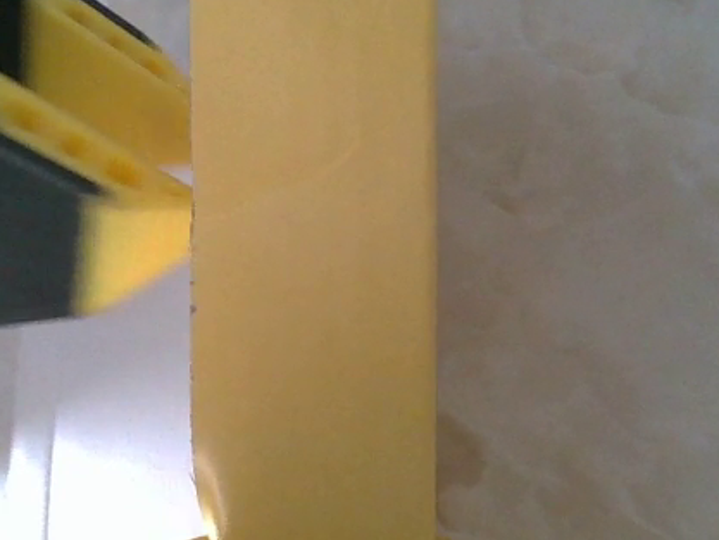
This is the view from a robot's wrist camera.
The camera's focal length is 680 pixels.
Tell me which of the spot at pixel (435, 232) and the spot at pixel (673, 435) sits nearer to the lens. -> the spot at pixel (435, 232)
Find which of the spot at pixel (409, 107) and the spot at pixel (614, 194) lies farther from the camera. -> the spot at pixel (614, 194)
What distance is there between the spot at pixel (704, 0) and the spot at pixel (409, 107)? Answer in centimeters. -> 14.3 cm
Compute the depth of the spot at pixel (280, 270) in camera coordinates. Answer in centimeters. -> 7.7 cm
